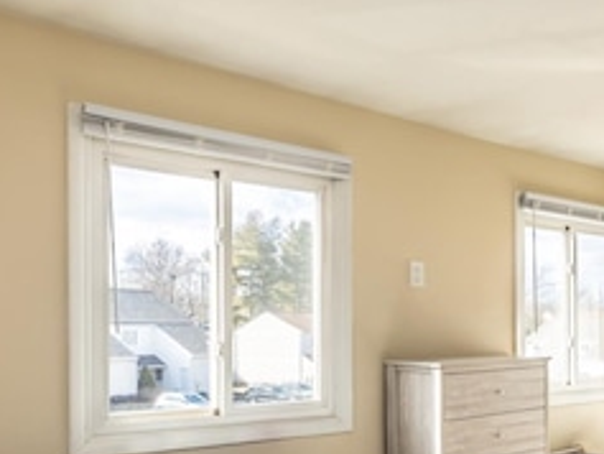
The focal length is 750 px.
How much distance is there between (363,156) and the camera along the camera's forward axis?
12.3 feet

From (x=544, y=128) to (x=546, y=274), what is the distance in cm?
104

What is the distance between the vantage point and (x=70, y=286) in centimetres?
285

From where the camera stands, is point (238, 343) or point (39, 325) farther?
point (238, 343)

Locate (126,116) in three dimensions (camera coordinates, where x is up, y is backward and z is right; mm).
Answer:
(392, -3022, -633)

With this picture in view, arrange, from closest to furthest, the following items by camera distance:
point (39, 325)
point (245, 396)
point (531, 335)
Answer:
point (39, 325), point (245, 396), point (531, 335)

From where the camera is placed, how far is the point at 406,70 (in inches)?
127

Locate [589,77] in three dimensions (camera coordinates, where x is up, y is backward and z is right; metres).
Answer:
(0.63, -3.20, 1.24)

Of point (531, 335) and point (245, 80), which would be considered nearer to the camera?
point (245, 80)

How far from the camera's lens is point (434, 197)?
4006mm

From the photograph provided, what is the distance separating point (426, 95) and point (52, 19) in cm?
158

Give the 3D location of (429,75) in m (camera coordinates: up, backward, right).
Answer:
(0.63, -3.28, 0.56)

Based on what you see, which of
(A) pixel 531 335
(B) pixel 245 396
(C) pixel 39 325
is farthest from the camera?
(A) pixel 531 335

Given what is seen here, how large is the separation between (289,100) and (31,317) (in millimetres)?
1473

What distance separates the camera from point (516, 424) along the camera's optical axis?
3.58 m

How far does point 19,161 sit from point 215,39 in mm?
835

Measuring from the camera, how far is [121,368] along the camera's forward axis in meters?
2.99

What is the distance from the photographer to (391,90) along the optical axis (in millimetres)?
3509

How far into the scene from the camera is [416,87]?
3.46m

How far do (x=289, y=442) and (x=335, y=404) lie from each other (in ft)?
1.02

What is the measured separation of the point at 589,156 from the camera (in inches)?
182

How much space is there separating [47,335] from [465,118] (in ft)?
7.43

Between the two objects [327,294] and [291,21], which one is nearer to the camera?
[291,21]
